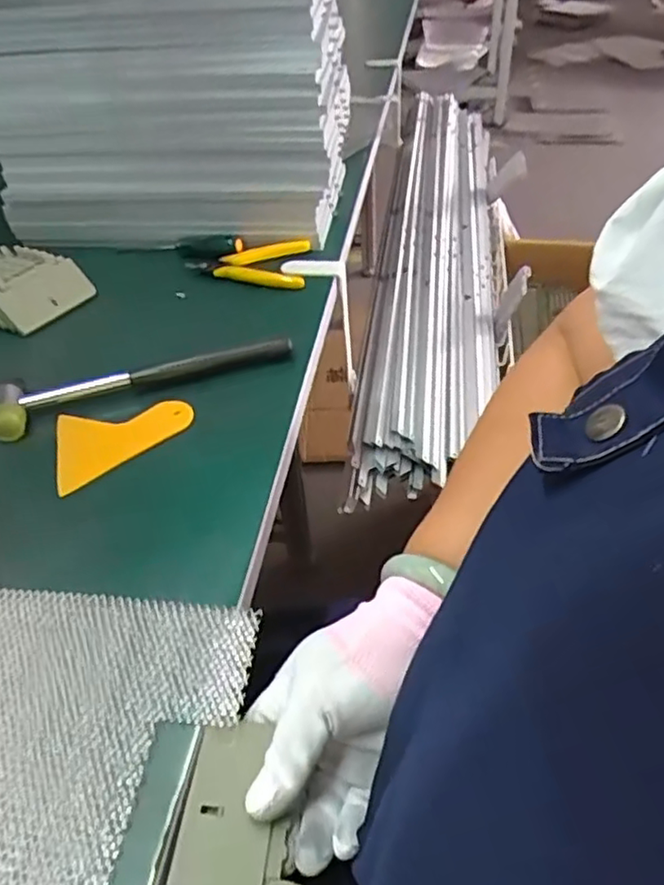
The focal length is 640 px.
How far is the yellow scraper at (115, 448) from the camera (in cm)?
48.2
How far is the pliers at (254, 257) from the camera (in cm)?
64.7
